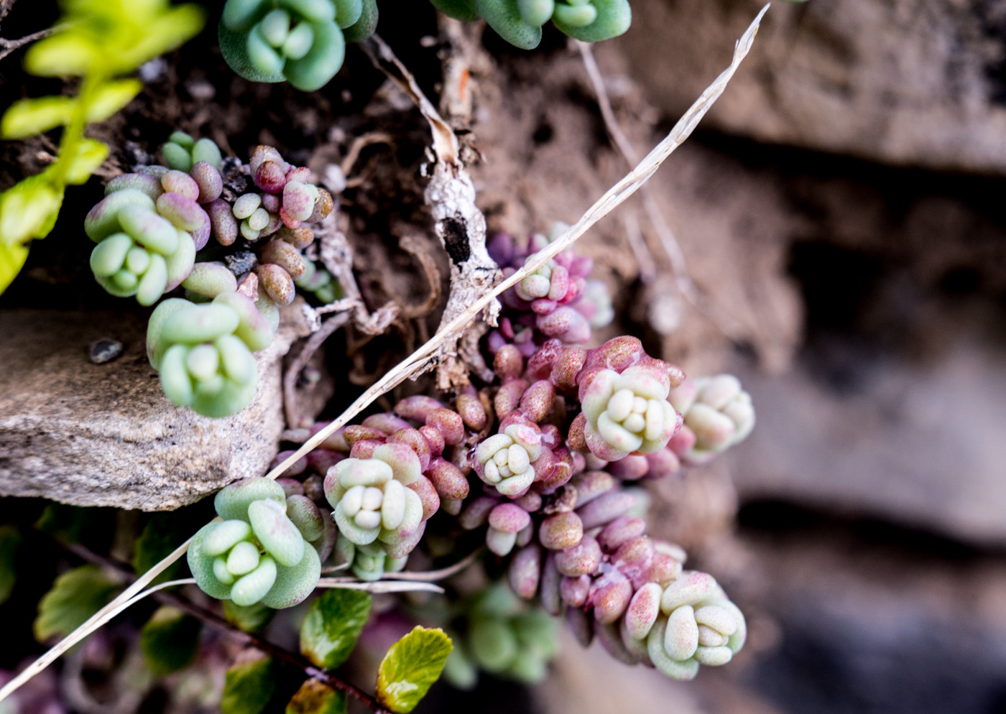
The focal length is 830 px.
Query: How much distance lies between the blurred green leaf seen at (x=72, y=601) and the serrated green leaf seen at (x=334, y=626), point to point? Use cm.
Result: Straight line: 2.5cm.
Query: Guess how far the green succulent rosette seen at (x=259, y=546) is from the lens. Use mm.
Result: Its depth is about 55mm.
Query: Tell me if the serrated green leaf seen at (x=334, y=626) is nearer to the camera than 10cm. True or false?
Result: true
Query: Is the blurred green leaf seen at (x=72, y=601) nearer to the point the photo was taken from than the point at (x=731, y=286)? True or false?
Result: true
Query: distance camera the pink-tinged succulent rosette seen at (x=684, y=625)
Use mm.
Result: Around 59mm.
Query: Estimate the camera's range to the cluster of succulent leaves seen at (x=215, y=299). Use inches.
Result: The camera is 2.2in from the cluster of succulent leaves seen at (x=215, y=299).
